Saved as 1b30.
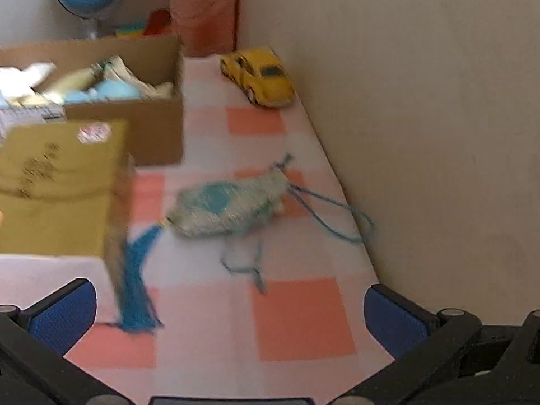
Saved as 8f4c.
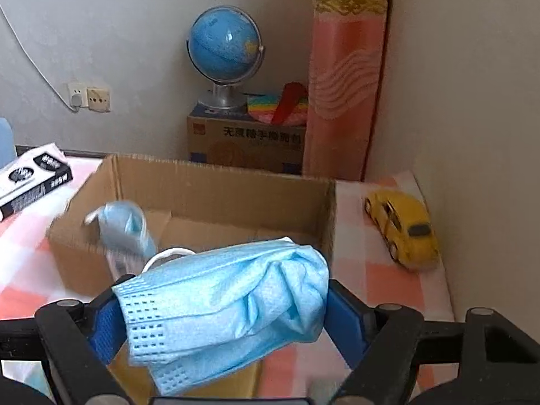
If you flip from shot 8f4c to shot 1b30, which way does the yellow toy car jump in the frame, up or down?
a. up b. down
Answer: a
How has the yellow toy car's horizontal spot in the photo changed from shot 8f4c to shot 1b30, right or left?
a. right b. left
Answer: b
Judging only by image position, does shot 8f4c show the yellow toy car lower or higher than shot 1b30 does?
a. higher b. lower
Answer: b
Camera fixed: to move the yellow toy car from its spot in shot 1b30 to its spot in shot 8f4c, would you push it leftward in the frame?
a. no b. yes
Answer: a
